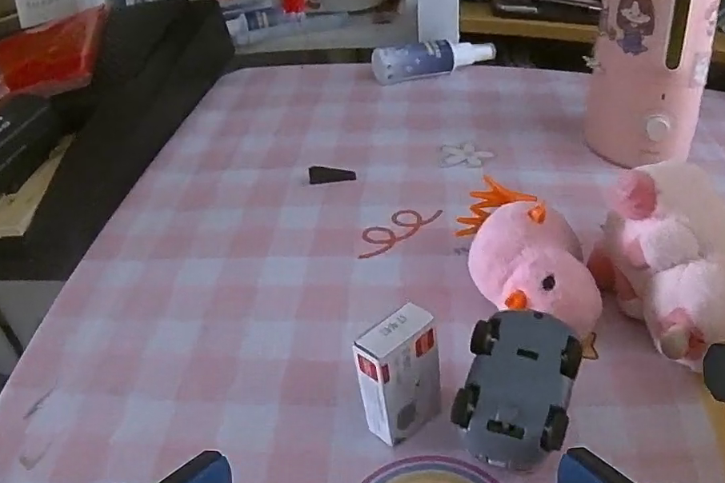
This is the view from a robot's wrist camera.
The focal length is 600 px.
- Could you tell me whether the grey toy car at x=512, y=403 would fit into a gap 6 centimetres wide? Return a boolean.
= true
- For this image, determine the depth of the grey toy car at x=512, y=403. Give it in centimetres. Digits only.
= 21.4
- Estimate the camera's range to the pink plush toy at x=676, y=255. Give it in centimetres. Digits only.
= 24.8
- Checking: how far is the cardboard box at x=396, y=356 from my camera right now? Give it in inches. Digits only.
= 8.6
